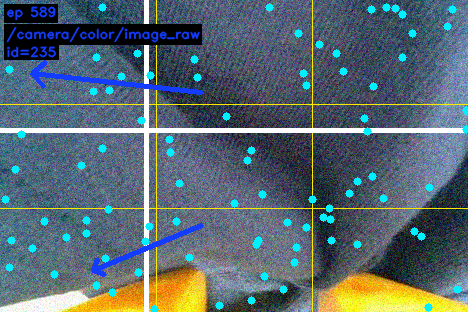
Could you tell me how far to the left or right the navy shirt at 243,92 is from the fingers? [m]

left: 0.003 m

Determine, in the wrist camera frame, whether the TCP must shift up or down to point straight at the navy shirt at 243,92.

up

